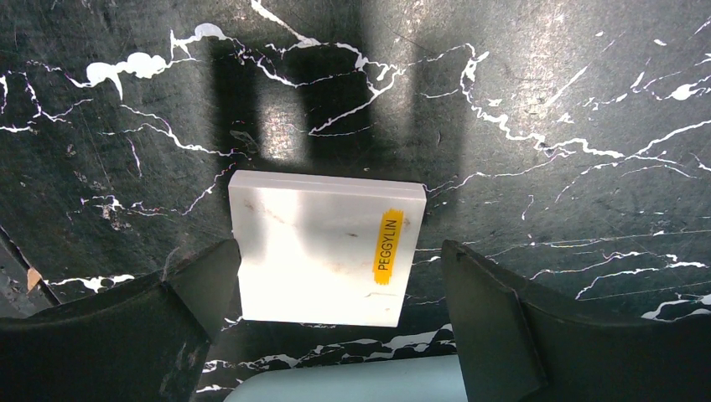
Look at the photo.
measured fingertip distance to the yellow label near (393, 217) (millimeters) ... 26
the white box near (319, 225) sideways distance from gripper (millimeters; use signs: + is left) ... 7
